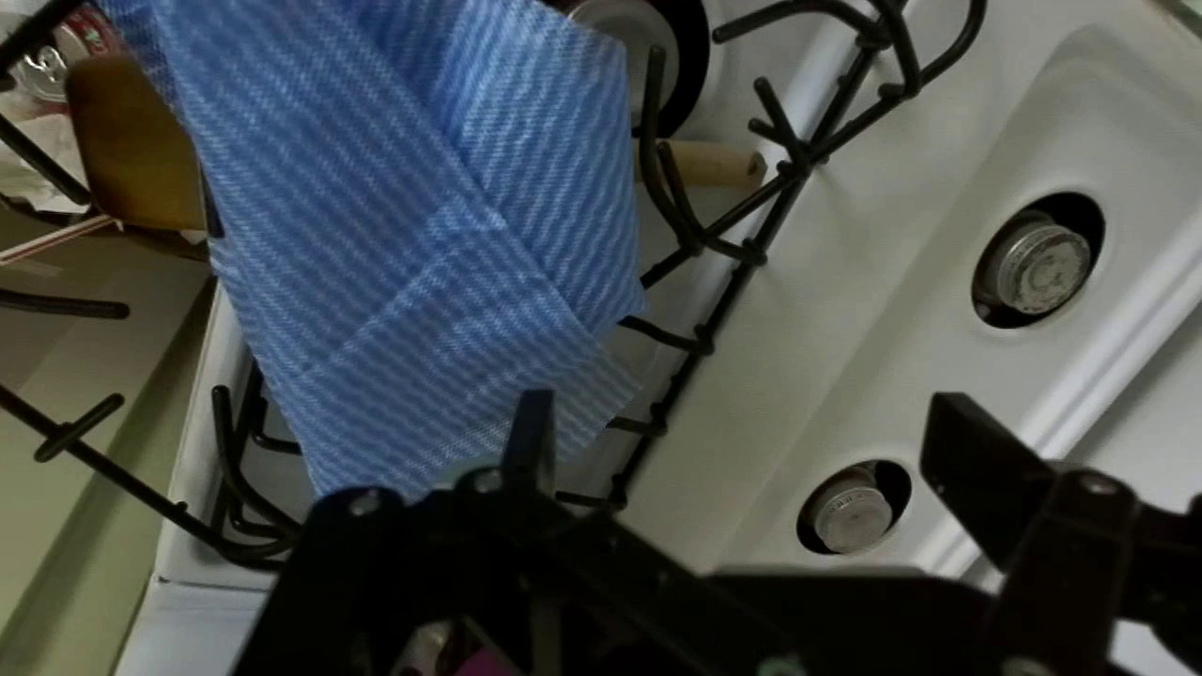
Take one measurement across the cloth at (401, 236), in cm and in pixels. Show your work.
True size ≈ 14.3 cm
Opposite edges: (213, 252), (635, 218)
Apparent size = √((635 - 213)² + (252 - 218)²) = 423 px
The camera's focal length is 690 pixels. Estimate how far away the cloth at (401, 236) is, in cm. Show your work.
Distance = focal length · true size / apparent size = 690 · 14.3 / 423 = 23.3 cm
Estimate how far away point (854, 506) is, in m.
0.54
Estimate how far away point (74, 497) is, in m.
0.54
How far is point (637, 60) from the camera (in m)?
0.32
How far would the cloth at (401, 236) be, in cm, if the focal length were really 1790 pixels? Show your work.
Distance = focal length · true size / apparent size = 1790 · 14.3 / 423 = 60.5 cm
